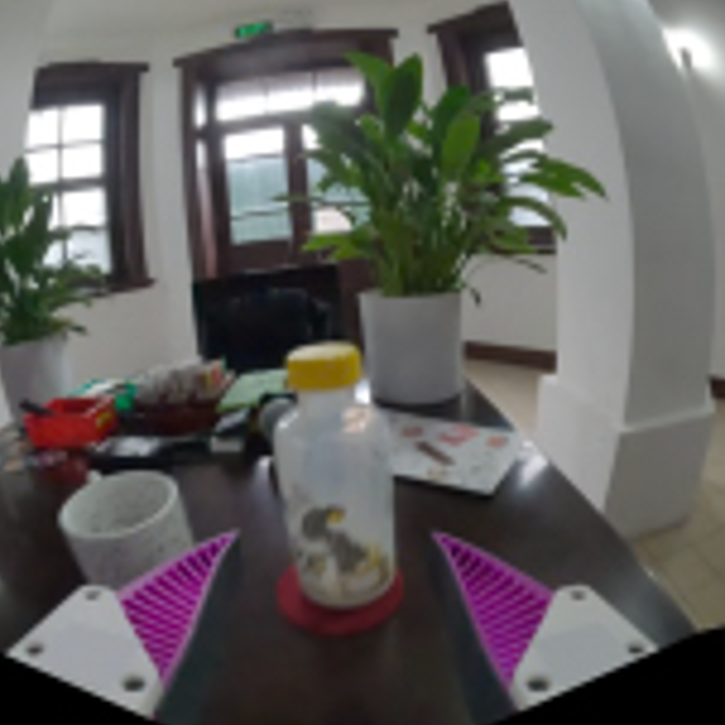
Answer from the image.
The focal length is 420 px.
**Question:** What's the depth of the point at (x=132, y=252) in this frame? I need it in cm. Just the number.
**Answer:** 301.8

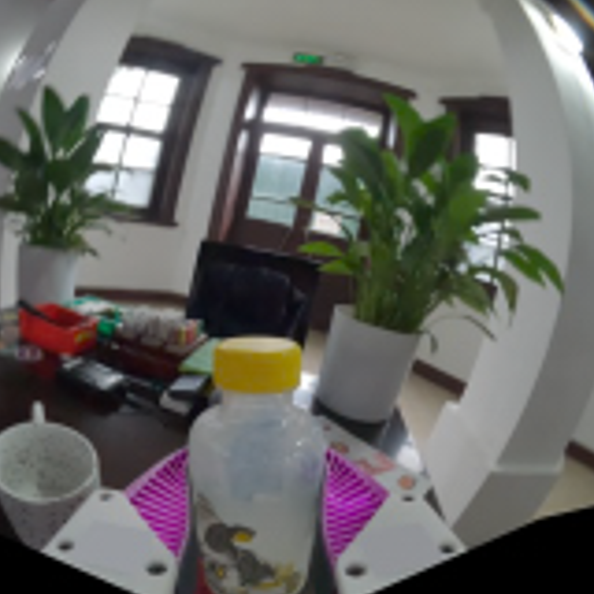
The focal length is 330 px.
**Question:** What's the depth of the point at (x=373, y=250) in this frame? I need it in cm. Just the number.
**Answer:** 47.0

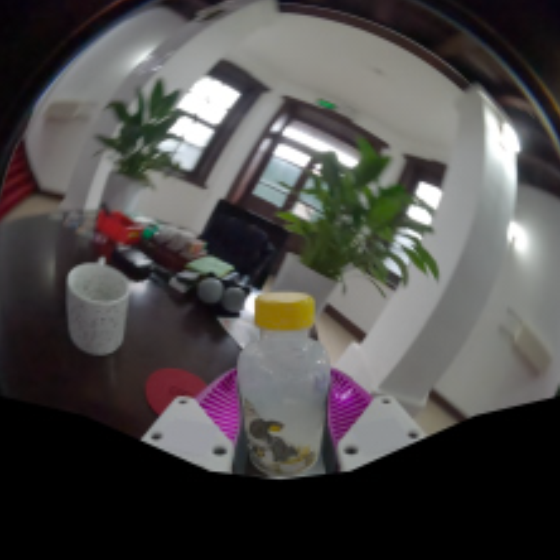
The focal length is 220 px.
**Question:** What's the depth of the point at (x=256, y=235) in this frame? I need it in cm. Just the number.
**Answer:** 98.0

